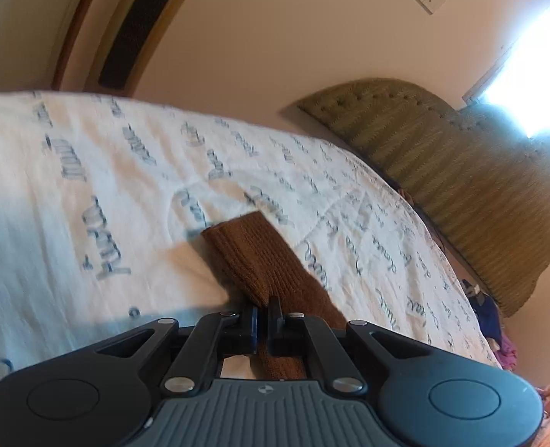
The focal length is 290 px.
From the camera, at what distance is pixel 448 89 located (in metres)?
0.700

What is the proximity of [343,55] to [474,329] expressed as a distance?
71.5cm

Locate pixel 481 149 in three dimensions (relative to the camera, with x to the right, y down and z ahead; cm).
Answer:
(71.1, -26.2, 77.5)

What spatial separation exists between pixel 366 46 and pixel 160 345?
32.16 inches

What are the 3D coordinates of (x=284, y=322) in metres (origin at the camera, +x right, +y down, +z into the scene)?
(0.004, 0.039, 0.110)

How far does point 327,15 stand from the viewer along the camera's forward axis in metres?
0.587

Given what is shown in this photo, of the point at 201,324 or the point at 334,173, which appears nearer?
the point at 201,324

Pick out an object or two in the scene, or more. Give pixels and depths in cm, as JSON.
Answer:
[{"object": "brown ribbed sleeve", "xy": [253, 254], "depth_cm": 16.5}]

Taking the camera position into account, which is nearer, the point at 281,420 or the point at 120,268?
the point at 281,420

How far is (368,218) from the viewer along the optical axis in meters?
0.346

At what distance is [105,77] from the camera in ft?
1.651

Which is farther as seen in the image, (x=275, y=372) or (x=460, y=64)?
(x=460, y=64)

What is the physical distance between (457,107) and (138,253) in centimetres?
97.4

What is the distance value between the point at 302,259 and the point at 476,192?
1022 millimetres

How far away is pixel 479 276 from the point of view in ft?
3.993

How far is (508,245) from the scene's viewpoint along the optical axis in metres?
1.069

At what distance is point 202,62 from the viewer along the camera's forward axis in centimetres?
65.6

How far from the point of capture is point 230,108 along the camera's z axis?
756mm
